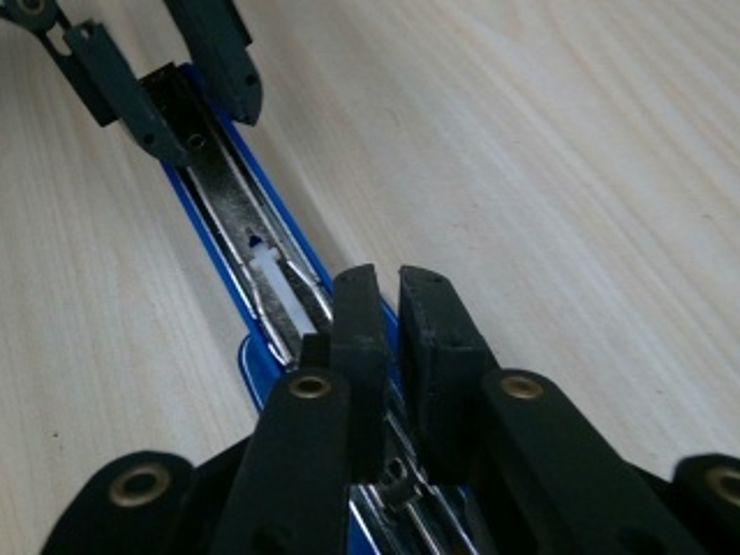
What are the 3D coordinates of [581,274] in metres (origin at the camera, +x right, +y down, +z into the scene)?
(0.067, -0.001, 0.162)

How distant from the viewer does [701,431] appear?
0.144 metres

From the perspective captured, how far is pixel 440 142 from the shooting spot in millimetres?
183

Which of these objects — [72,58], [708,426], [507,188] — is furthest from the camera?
[507,188]

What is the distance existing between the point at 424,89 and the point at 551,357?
0.108m

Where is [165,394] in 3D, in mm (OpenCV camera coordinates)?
(-66, 37, 157)

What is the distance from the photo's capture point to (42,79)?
0.681ft

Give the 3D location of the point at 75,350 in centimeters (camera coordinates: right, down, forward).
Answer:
(-10.0, 2.5, 16.5)

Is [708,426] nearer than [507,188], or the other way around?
[708,426]

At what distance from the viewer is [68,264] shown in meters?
0.176

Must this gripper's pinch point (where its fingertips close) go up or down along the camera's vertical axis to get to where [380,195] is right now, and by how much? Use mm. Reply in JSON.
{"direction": "up", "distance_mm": 35}

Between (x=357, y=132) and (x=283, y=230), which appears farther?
(x=357, y=132)

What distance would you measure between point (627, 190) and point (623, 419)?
0.075m

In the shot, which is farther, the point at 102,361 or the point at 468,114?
the point at 468,114

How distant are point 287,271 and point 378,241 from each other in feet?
0.147

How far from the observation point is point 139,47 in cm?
20.9

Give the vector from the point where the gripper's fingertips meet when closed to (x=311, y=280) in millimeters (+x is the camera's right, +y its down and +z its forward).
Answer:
(-19, -6, 21)

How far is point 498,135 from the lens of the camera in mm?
182

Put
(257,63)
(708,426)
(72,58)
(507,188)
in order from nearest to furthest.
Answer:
(72,58) → (708,426) → (507,188) → (257,63)

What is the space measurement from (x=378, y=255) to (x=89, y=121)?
0.133 m

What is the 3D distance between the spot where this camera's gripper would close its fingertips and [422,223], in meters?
0.066

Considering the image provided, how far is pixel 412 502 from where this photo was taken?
0.350ft

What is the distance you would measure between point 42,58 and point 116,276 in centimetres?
11.6

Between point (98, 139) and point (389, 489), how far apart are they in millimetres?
173

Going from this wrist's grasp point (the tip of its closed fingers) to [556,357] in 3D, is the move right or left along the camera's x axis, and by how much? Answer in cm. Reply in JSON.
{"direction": "right", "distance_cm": 5.3}

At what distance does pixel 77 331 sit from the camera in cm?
16.7

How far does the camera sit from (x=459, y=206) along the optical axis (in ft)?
0.568
